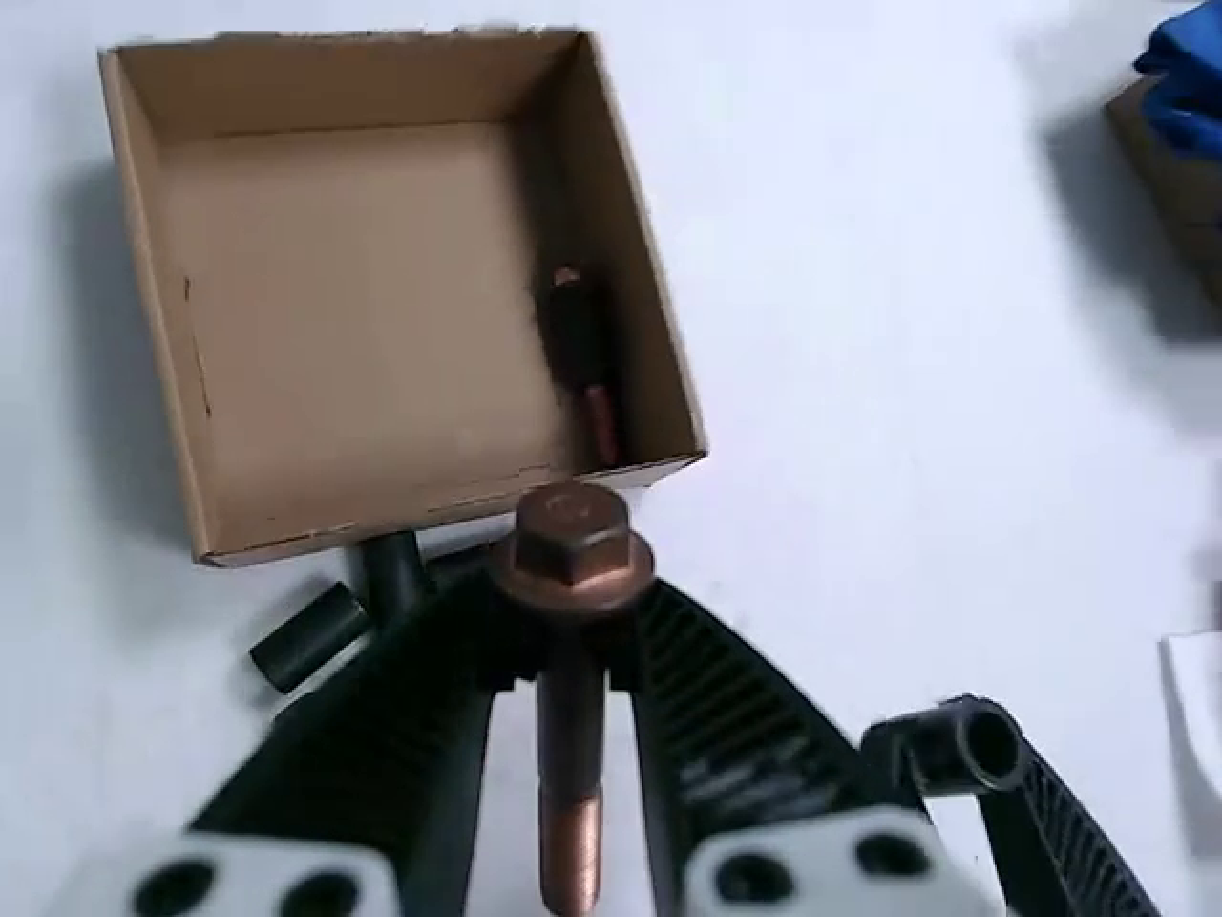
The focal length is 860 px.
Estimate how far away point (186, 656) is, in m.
0.268
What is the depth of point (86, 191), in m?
0.283
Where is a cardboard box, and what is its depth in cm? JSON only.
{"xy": [354, 201], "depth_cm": 30.3}
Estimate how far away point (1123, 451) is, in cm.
37.6
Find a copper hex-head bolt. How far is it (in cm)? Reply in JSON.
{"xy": [575, 564], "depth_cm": 11.3}
